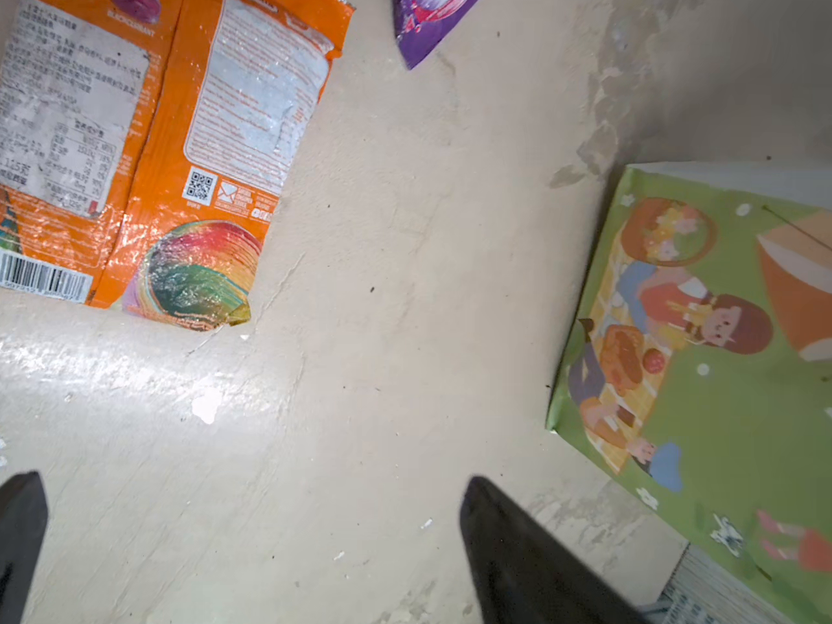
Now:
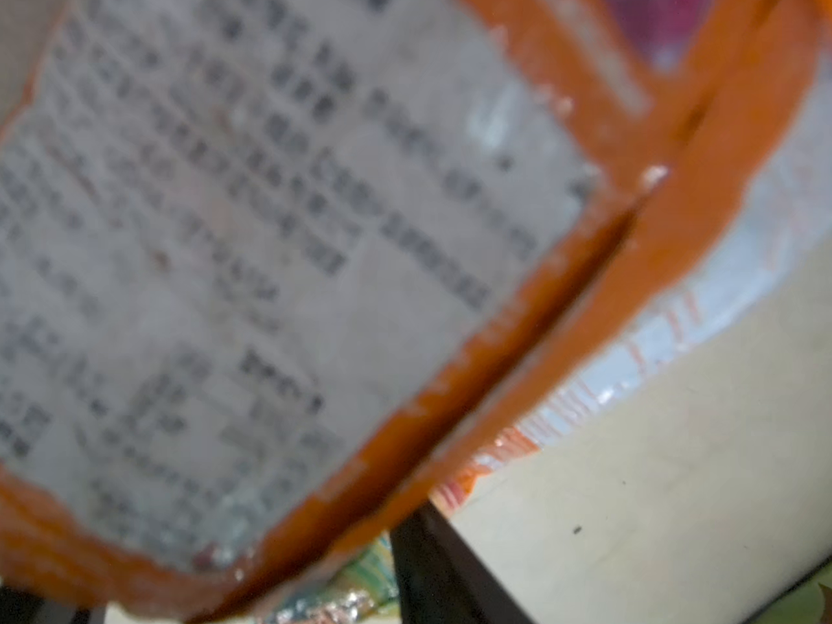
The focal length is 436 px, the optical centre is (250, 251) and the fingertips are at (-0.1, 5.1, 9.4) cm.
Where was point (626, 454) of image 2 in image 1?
[372, 229]
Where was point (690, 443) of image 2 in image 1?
[411, 218]
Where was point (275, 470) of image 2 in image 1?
[99, 161]
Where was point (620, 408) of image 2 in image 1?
[347, 198]
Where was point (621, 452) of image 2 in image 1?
[368, 228]
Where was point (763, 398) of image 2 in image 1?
[437, 181]
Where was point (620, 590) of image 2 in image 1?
[434, 339]
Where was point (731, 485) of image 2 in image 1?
[460, 246]
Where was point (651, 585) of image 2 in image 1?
[455, 333]
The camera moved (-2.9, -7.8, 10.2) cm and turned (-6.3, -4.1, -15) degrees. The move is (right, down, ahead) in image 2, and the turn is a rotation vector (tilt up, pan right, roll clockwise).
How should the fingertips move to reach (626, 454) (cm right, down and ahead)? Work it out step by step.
In image 1: (372, 229)
Lens distortion: small
With the camera's turn undone = (372, 229) rotated by (6.3, 4.1, 15) degrees = (415, 218)
Disparity in y = 218 - 454 = -236 px
Pixels from centre = 218 - 251 = -33 px
Depth = (focal length × move down - pixels from centre × move ahead) / disparity = (436 × (-7.8) - (-33) × 10.2) / (-236) = (-3400.8 - (-336.6)) / (-236) = -3064.2 / (-236) = 13.0 cm
Right of the camera ≈ 11.3 cm
Down from the camera ≈ 5.7 cm
Offset = (right, down, depth) - fingertips = (11.3, 5.7, 13.0) - (-0.1, 5.1, 9.4) = (11.4, 0.6, 3.6) cm
Between the fingers? no
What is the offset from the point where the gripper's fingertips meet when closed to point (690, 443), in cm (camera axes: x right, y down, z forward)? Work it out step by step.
In image 1: (411, 218)
Lens distortion: small
With the camera's turn undone = (411, 218) rotated by (6.3, 4.1, 15) degrees = (458, 217)
Disparity in x = 458 - 690 = -232 px
Pixels from centre = 458 - 250 = 208 px
Depth = (focal length × move right - pixels from centre × move ahead) / disparity = (436 × (-2.9) - 208 × 10.2) / (-232) = (-1264.4 - 2121.6) / (-232) = -3386 / (-232) = 14.6 cm
Right of the camera ≈ 14.9 cm
Down from the camera ≈ 6.0 cm
Offset = (right, down, depth) - fingertips = (14.9, 6.0, 14.6) - (-0.1, 5.1, 9.4) = (15.0, 0.9, 5.2) cm
Between the fingers? no
